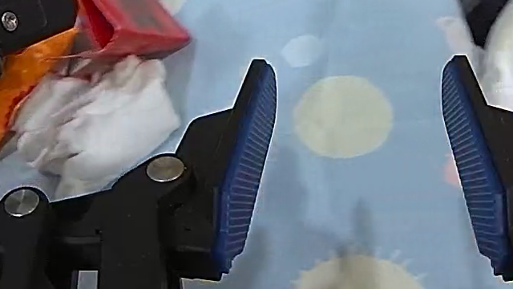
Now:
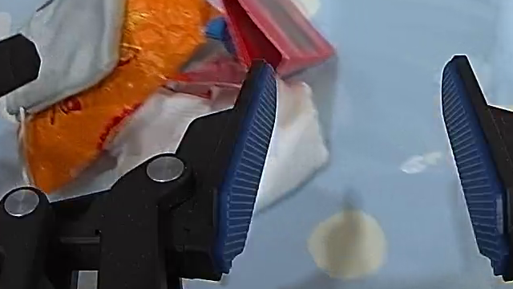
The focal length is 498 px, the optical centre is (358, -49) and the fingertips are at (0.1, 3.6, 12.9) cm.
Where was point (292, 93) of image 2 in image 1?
[144, 68]
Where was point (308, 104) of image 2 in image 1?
[162, 81]
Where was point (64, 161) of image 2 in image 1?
out of view
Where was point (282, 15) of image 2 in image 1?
[138, 7]
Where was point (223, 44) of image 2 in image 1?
[94, 33]
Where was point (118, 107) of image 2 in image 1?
[17, 90]
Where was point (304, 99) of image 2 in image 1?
[159, 77]
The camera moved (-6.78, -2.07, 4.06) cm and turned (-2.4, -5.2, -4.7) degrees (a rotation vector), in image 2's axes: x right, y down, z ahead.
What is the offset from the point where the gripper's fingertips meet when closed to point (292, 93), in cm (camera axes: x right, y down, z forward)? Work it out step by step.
Same point in image 1: (144, 68)
Lens distortion: too large to triangulate
Depth by eye ≈ 21.8 cm
Right of the camera ≈ -3.0 cm
Down from the camera ≈ 6.4 cm
From the fingertips = (right, down, depth) − fingertips = (-3.0, 6.4, 21.8) − (0.1, 3.6, 12.9) = (-3.1, 2.8, 8.9) cm
Would closing now pinch that exact spot? no
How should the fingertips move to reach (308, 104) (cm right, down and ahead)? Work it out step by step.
Same point in image 1: (162, 81)
Lens distortion: too large to triangulate
Depth by eye ≈ 21.6 cm
Right of the camera ≈ -2.3 cm
Down from the camera ≈ 6.9 cm
From the fingertips = (right, down, depth) − fingertips = (-2.3, 6.9, 21.6) − (0.1, 3.6, 12.9) = (-2.4, 3.3, 8.7) cm
Would closing now pinch that exact spot? no
